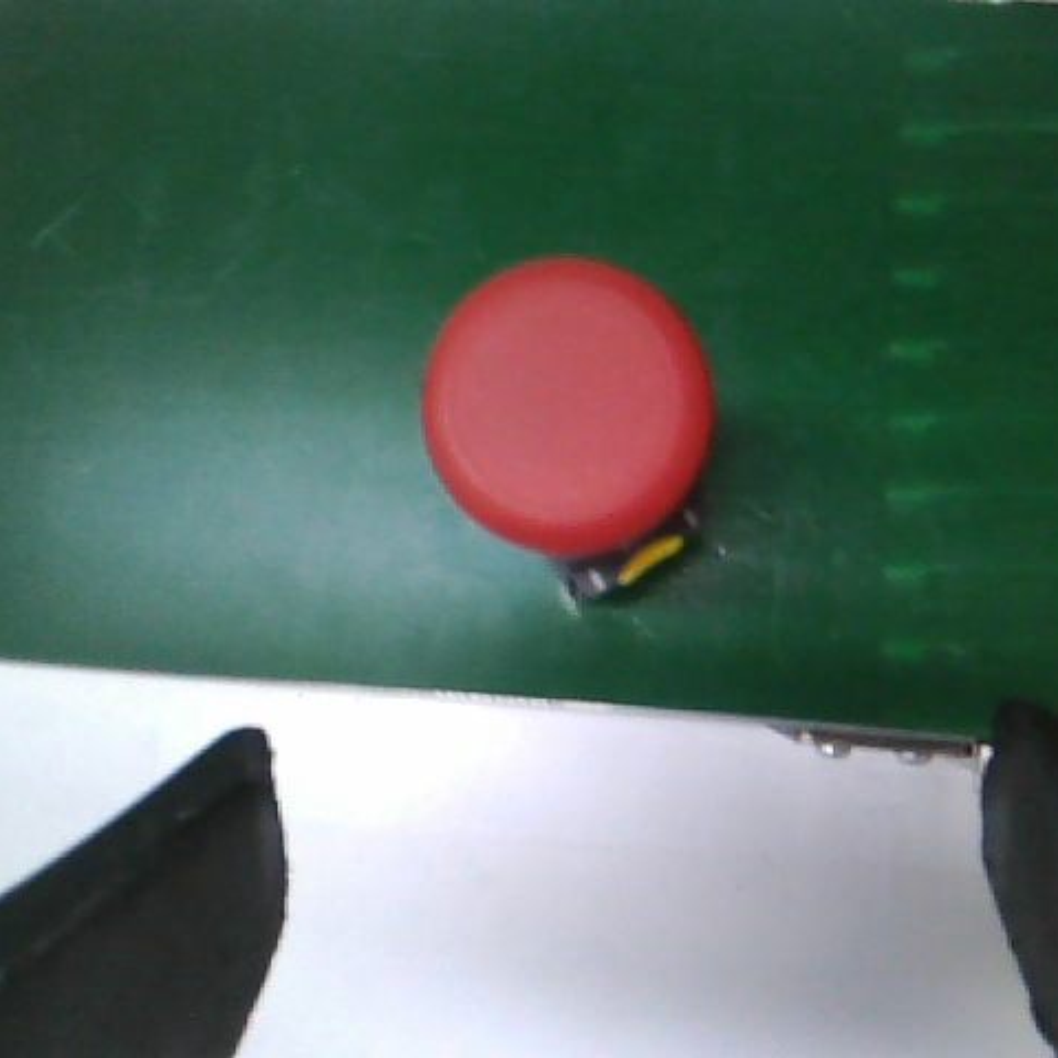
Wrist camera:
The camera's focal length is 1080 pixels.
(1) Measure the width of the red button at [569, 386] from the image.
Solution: approx. 3.5 centimetres
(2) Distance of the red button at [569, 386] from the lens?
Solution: approx. 13.0 centimetres
